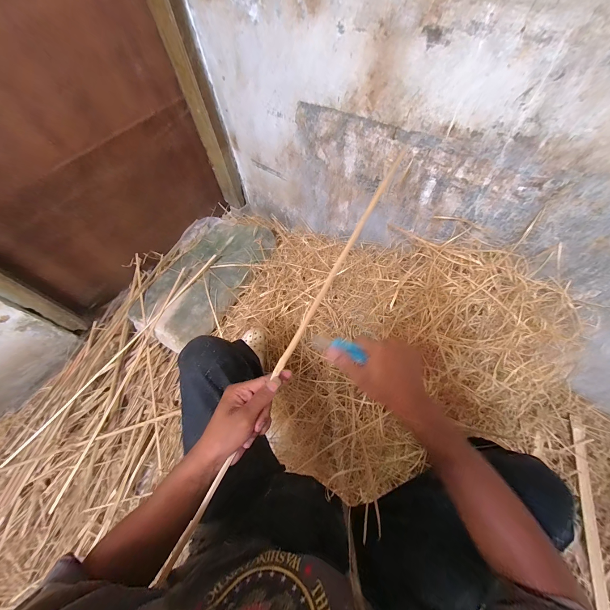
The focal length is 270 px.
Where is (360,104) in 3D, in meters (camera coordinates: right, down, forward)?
(0.133, -0.484, 0.645)

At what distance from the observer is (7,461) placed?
0.83 metres

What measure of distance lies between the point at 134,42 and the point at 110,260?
733 mm

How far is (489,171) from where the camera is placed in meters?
0.56

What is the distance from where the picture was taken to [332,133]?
74.7 cm

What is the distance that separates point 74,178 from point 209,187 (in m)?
0.48

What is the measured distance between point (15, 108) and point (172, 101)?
17.16 inches

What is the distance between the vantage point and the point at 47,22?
71.1 cm

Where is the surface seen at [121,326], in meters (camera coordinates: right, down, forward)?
(-0.705, 0.083, 1.026)

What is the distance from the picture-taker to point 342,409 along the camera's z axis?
2.365 feet

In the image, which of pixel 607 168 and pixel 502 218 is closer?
pixel 607 168

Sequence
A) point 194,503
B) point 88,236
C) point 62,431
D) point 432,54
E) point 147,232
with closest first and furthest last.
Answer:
point 194,503 < point 432,54 < point 62,431 < point 88,236 < point 147,232

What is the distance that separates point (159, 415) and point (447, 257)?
976 mm

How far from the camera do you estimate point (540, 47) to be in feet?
1.33

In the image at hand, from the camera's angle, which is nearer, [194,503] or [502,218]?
[194,503]

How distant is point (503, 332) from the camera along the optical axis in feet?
1.85

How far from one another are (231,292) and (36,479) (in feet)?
2.63

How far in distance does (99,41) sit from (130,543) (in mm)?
1230

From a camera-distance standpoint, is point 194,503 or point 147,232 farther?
point 147,232

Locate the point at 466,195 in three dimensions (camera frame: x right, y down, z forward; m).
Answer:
(0.380, -0.259, 0.630)

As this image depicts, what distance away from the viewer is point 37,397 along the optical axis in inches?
37.74

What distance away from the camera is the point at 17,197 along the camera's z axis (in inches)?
32.46

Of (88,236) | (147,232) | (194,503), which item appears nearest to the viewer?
(194,503)
